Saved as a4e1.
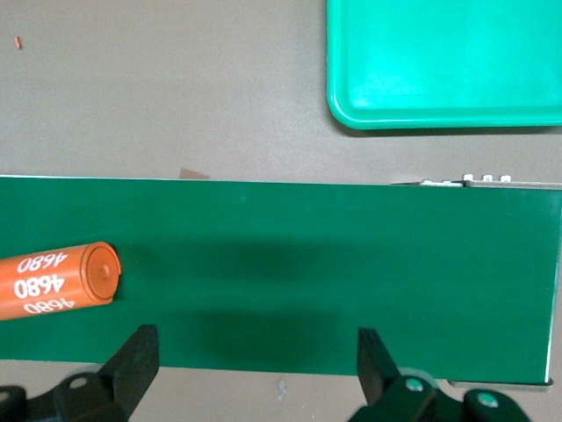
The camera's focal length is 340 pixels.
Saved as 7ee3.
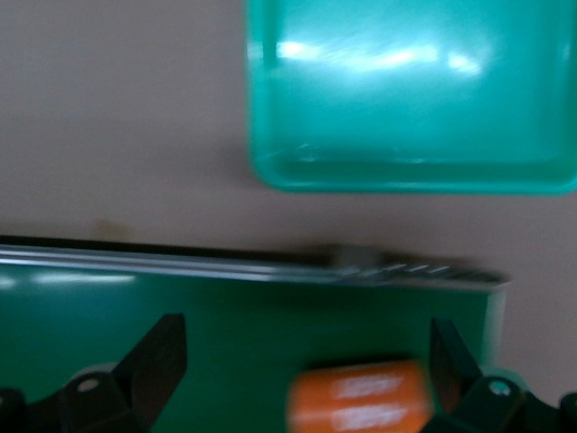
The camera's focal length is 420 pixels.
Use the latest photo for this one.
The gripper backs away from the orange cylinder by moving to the left.
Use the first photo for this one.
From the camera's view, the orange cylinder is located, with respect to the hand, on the left.
